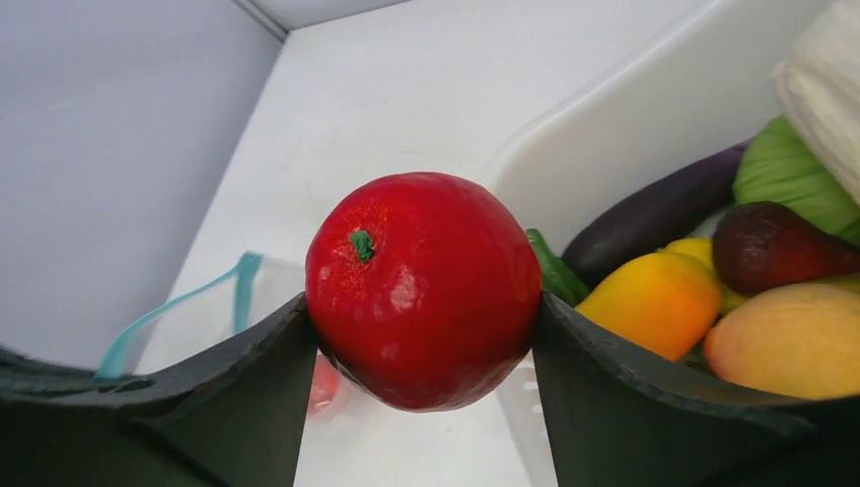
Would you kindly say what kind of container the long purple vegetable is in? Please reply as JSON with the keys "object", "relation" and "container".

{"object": "long purple vegetable", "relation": "in", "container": "white bin"}

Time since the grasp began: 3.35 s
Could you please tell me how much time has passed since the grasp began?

It has been 3.35 s since the grasp began.

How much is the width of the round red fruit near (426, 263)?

6.9cm

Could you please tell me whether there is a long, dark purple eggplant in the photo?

Yes, there is a long, dark purple eggplant in the photo.

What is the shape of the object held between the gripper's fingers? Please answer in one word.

Round

